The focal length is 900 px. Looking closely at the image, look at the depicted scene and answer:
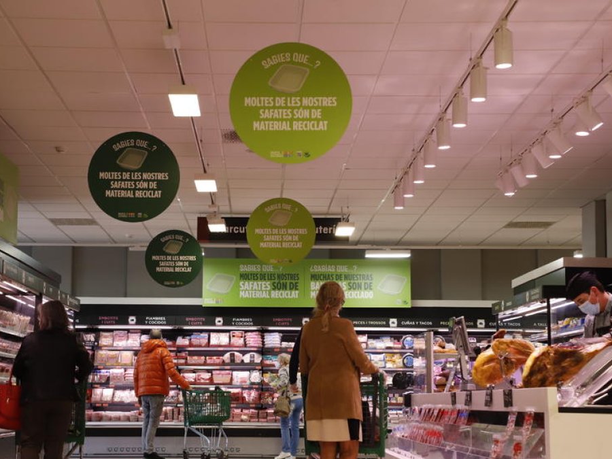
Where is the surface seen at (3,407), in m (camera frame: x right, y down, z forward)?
(-2.32, 1.37, 6.79)

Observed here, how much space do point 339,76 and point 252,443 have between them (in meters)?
9.75

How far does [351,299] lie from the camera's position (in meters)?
15.6

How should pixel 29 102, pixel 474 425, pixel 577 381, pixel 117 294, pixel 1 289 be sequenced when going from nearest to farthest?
pixel 577 381, pixel 474 425, pixel 29 102, pixel 1 289, pixel 117 294

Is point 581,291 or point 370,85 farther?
point 370,85

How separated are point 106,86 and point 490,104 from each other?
366 centimetres

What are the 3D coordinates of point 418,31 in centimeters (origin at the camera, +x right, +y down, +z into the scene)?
(87, -153, 699)

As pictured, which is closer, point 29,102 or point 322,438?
point 322,438

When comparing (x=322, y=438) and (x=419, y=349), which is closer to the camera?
(x=322, y=438)

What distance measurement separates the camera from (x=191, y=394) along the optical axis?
11.7m

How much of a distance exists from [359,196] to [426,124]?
3451mm

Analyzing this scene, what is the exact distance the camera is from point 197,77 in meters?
7.98

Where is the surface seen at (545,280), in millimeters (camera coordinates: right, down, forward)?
(3208, 685, 12195)

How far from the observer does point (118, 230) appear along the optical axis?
589 inches

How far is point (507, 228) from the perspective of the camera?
15.0 metres

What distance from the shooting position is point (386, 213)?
13.9 meters

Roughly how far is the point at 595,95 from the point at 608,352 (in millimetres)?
5639

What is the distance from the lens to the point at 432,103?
8.71m

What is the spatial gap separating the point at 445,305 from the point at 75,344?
9.87 meters

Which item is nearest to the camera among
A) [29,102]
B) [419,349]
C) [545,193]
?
[419,349]

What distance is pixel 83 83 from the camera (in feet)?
26.7

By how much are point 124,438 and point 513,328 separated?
6.44 m

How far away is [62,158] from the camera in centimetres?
1067
